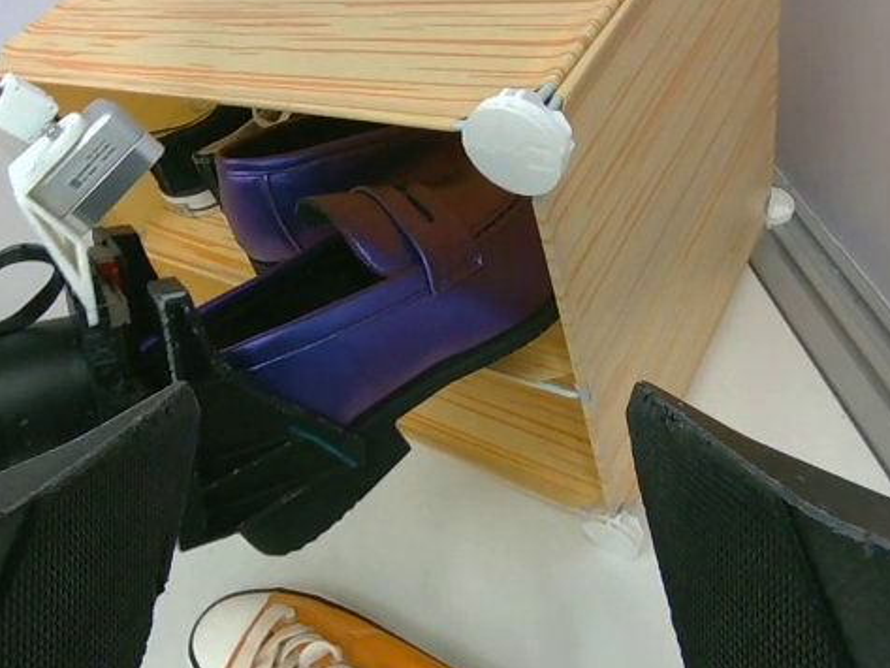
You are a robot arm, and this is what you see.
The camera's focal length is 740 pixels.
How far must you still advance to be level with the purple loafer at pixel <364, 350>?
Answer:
0.107 meters
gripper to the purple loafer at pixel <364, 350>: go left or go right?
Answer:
Left
